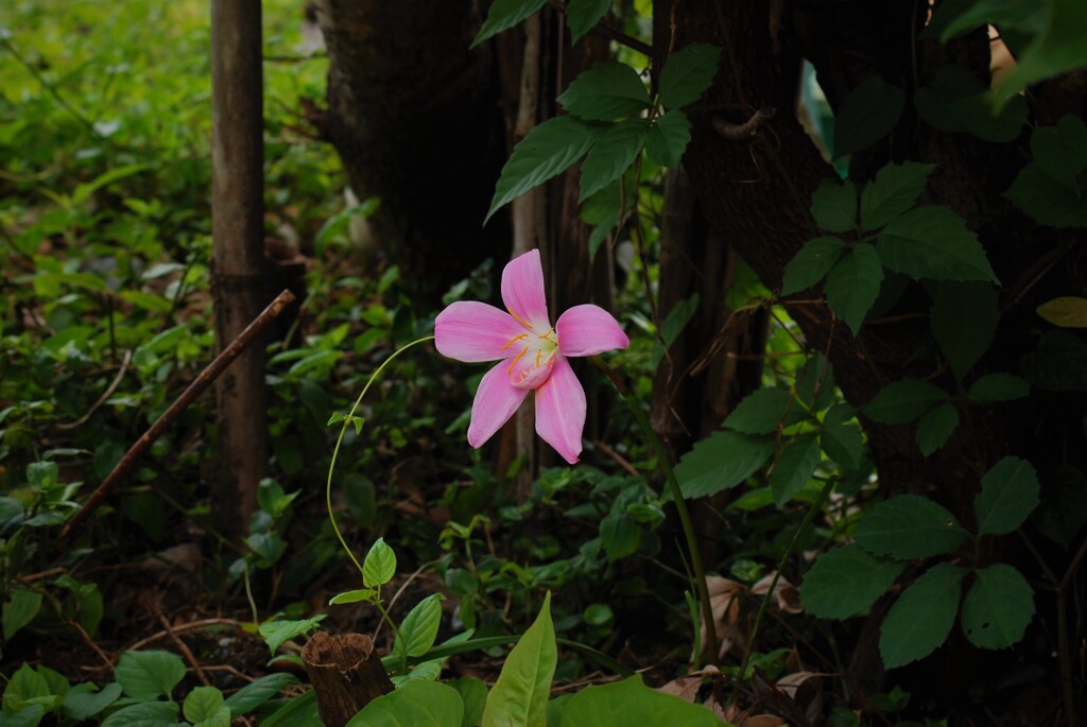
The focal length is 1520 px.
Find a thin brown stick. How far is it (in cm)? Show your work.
Pixel: (176, 410)
Edges: (56, 547), (287, 290)
Apparent size = √((287 − 56)² + (547 − 290)²) = 346 px
True size ≈ 17.9 cm
Depth = focal length × true size ÷ apparent size = 1520 × 17.9 ÷ 346 = 78.6 cm
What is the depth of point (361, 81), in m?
1.028
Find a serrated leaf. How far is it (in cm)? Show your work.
Pixel: (910, 529)
Edges: (857, 528), (968, 534)
Apparent size = √((968 − 857)² + (534 − 528)²) = 111 px
True size ≈ 5.2 cm
Depth = focal length × true size ÷ apparent size = 1520 × 5.2 ÷ 111 = 71.2 cm
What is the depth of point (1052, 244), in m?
0.736
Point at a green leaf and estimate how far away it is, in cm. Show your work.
Pixel: (933, 246)
Edges: (880, 232), (988, 262)
Apparent size = √((988 − 880)² + (262 − 232)²) = 112 px
True size ≈ 4.8 cm
Depth = focal length × true size ÷ apparent size = 1520 × 4.8 ÷ 112 = 65.1 cm
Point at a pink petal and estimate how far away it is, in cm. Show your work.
Pixel: (561, 411)
Edges: (557, 357), (567, 461)
Apparent size = √((567 − 557)² + (461 − 357)²) = 104 px
True size ≈ 4.1 cm
Depth = focal length × true size ÷ apparent size = 1520 × 4.1 ÷ 104 = 59.9 cm
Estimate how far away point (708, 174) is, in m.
0.742
